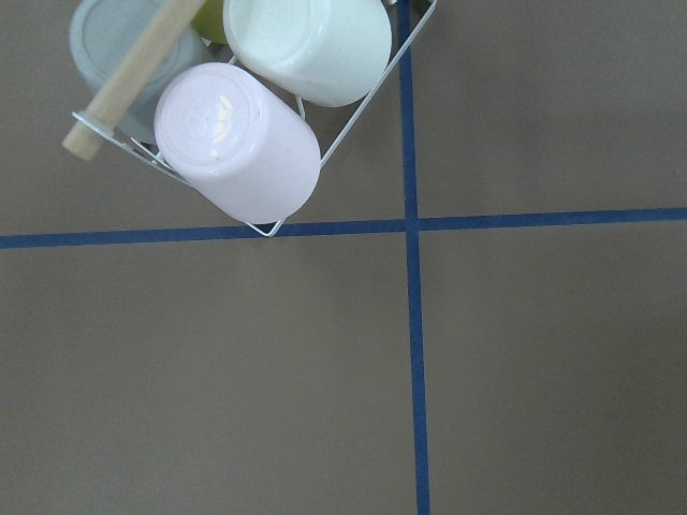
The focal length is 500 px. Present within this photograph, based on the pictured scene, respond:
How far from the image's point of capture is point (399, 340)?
390 mm

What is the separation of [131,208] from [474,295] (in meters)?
0.280

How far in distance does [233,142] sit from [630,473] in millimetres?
380

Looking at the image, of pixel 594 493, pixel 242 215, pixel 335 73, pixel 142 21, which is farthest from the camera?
pixel 594 493

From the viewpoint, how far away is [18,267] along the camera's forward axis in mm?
399

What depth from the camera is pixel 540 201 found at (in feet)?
1.278

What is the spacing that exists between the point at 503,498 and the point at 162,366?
0.285 metres

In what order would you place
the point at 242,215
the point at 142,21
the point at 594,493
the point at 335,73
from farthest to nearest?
the point at 594,493
the point at 242,215
the point at 335,73
the point at 142,21

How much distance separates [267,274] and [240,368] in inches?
3.04

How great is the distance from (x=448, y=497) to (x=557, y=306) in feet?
0.559

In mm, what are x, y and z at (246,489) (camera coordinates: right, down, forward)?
(-76, 180, 390)

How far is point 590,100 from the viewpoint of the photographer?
39.1 cm

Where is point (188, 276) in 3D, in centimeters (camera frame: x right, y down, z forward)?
(-12.3, 1.3, 39.5)

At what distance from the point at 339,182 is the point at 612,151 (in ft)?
0.703

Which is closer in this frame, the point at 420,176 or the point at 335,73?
the point at 335,73

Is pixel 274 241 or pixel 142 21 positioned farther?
pixel 274 241

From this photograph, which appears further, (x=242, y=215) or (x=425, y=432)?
(x=425, y=432)

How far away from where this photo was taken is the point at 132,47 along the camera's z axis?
225 mm

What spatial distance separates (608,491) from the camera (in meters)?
0.382

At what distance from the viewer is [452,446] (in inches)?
15.22

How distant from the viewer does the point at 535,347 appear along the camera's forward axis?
38.7cm

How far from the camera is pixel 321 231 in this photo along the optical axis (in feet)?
1.291

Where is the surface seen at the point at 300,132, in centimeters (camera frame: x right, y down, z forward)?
(-2.4, -7.1, 27.6)
